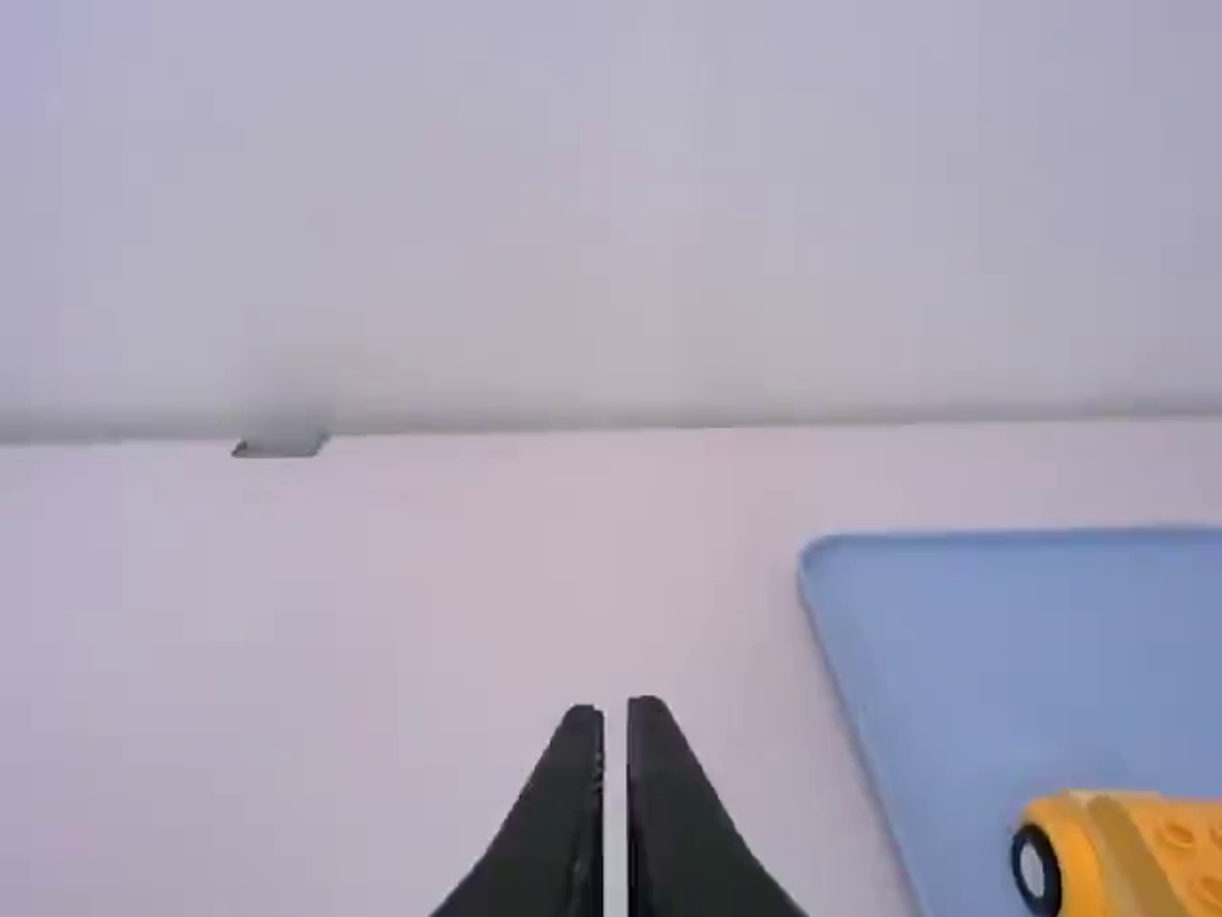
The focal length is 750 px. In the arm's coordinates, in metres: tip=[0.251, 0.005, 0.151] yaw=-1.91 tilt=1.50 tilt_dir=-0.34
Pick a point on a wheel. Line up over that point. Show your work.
Wheel: at (1033, 858)
Where the gripper would land: below the picture
Gap right in the picture ≈ 0.147 m
Gap up in the picture ≈ 0.095 m
Picture right, in the arm's axes = (cos(yaw), sin(yaw)) = (cos(-1.91), sin(-1.91)) = (-0.333, -0.943)
Picture up, in the arm's axes = (-sin(yaw), cos(yaw)) = (0.943, -0.333)
Move = gap right × picture right + gap up × picture up = 0.147 × (-0.333, -0.943) + 0.095 × (0.943, -0.333) = (0.041, -0.170) m
Goal = tip + move = (0.251, 0.005) + (0.041, -0.170) = (0.292, -0.165) m
Distance to move = √(0.041² + (-0.170)²) = 0.175 m
Lined up already (within 0.02 m)? 0.175 ≥ 0.02, so no
